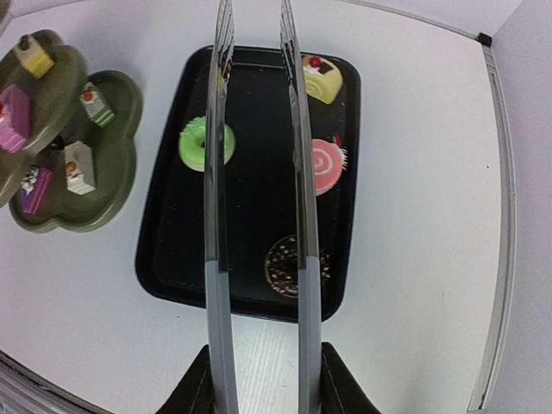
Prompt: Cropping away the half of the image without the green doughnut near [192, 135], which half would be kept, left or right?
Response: left

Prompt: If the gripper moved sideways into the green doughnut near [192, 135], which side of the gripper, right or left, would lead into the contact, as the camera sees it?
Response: left

